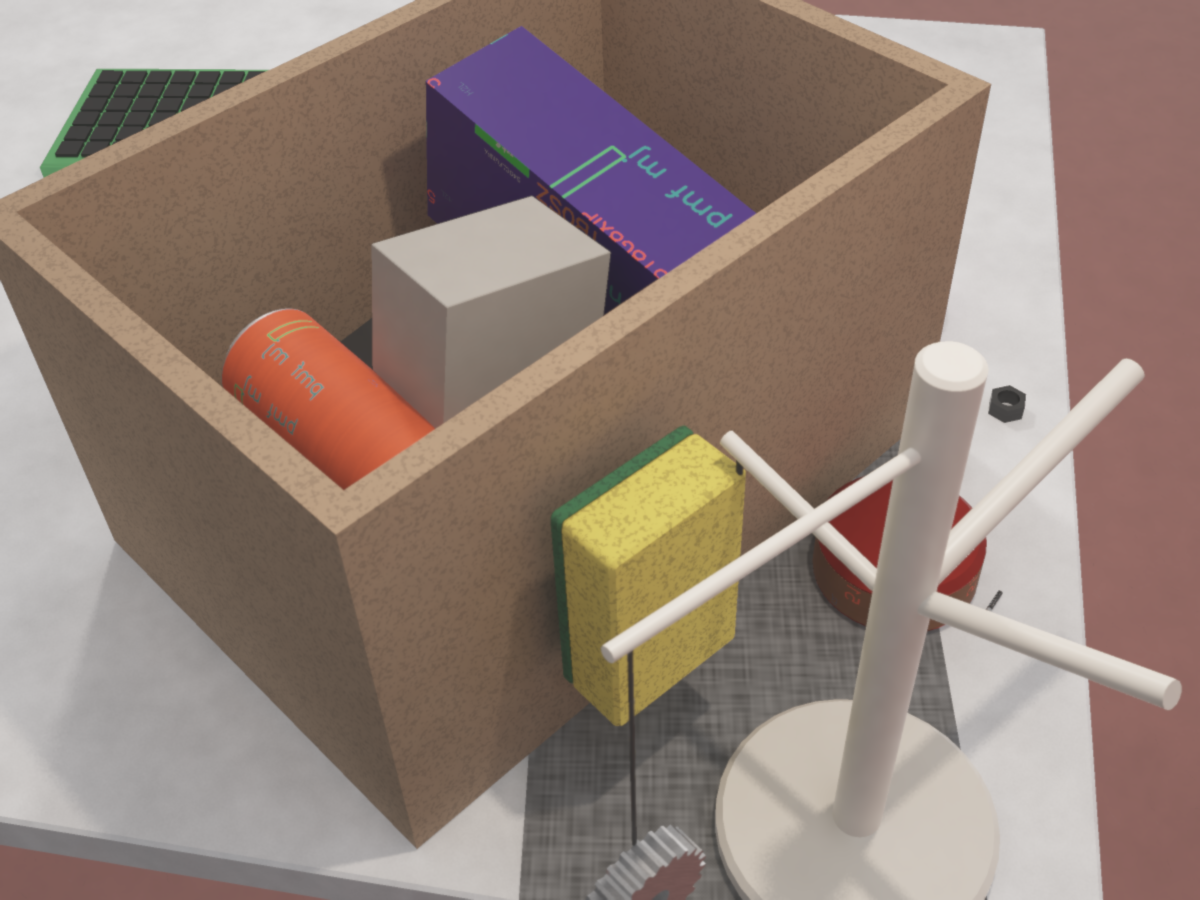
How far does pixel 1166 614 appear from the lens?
6.000 feet

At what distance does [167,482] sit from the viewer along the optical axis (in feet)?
1.967

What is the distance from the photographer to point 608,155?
2.119ft

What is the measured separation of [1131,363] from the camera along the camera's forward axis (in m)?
0.529

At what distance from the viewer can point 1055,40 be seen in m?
2.819

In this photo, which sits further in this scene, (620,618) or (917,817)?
(917,817)

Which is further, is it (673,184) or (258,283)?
(258,283)

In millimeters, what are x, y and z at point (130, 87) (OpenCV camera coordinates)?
(-354, -273, 1047)

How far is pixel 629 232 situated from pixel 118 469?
0.870ft

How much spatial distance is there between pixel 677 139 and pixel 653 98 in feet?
0.089

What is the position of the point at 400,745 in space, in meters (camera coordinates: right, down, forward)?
(-0.082, 0.121, 0.569)

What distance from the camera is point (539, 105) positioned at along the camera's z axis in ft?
2.162

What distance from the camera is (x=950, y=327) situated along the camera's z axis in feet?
2.820

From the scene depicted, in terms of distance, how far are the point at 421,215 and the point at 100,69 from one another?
439mm

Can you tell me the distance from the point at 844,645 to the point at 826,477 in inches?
3.79

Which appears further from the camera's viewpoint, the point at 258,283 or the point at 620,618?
the point at 258,283

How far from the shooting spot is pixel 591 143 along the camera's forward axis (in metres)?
0.649
